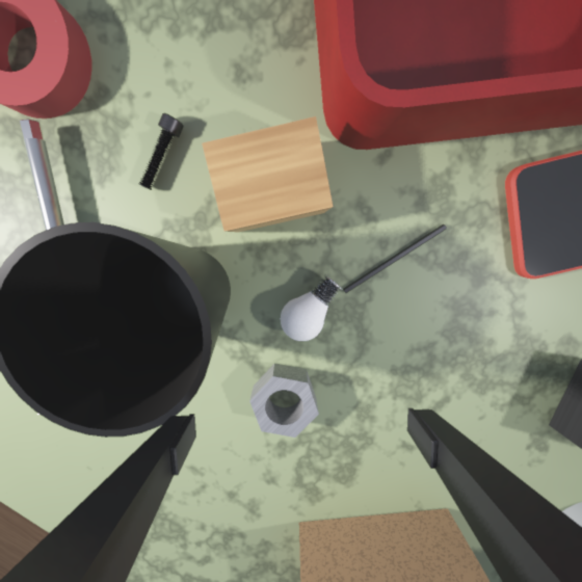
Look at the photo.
Which lies at a shorter distance from the camera: the cup at pixel (108, 326) or the nut at pixel (280, 415)? Reply in plain English. The cup is closer to the camera.
Camera distance of the bolt at pixel (162, 146) in centimeters? A rough figure will do. Reply in plain English. Close to 18 centimeters.
the camera and the block at pixel (268, 176) less than 12 centimeters apart? Return a boolean. false
Estimate the camera's range to the point at (1, 409). (in centimeters) A rough figure will do. Reply in plain English. Depth: 21 centimeters.
From the camera's point of view, is the bulb at pixel (308, 311) or the point at (396, 113) farther away? Reply in plain English. It's the bulb at pixel (308, 311).
Say the depth of the point at (247, 334). (in centimeters) A rough figure will do. Reply in plain English. 20 centimeters or so.
What's the distance to the point at (555, 301) from the camera position in centimeters? A rough figure will do. Reply in plain English. It's roughly 20 centimeters from the lens.
What's the range from the camera to the point at (562, 167) in centimeters? A rough figure will do. Reply in plain English. 18 centimeters.
